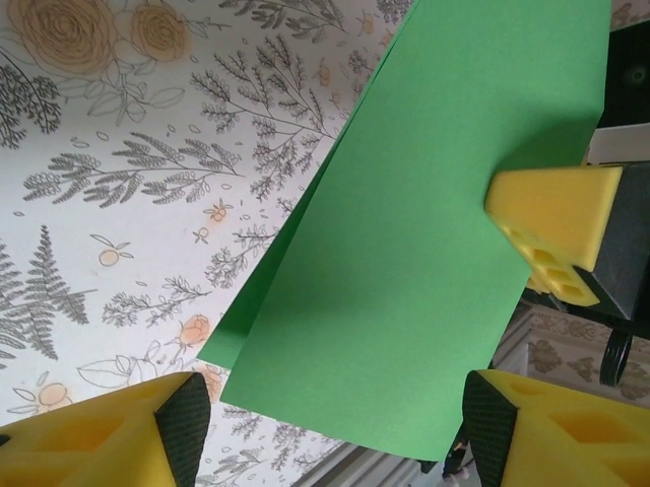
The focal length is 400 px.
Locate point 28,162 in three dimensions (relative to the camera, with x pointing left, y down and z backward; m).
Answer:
(0.127, -0.034, -0.166)

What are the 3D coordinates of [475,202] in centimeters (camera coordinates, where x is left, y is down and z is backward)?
(-5.0, -1.4, -13.3)

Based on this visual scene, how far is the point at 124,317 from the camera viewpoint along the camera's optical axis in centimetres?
20.1

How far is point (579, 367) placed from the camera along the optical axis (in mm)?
696

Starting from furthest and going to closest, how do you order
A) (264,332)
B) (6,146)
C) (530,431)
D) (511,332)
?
(511,332) > (6,146) > (264,332) > (530,431)

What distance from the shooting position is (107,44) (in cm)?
18.2

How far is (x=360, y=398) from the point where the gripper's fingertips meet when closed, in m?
0.035

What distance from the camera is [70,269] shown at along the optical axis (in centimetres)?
18.1

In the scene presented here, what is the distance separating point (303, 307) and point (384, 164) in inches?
1.87

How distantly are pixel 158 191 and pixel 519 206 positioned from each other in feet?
0.563

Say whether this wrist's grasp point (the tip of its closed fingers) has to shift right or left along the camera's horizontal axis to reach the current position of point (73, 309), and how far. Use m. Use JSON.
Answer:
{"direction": "left", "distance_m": 0.121}

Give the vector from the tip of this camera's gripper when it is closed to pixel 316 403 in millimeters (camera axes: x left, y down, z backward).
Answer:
(5, 13, -24)

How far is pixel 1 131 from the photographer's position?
158 millimetres

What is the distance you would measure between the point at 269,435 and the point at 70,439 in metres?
0.241

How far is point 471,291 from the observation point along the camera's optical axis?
0.138 m

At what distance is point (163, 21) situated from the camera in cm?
19.9

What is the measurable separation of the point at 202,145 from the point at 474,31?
155mm

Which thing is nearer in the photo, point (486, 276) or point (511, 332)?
point (486, 276)

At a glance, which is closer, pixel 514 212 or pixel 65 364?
pixel 514 212

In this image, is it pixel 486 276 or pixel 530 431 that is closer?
pixel 530 431

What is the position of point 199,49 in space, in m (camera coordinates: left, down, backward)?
(0.070, -0.107, -0.214)

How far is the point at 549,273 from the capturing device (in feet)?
0.479

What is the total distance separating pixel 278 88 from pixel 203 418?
21.8cm

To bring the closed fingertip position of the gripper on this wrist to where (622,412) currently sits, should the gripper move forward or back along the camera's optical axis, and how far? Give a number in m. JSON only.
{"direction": "back", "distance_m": 0.027}

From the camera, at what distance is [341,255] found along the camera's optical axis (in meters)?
0.114

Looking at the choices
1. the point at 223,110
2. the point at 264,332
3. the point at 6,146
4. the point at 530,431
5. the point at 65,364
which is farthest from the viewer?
the point at 223,110

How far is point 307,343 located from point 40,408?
0.148 m
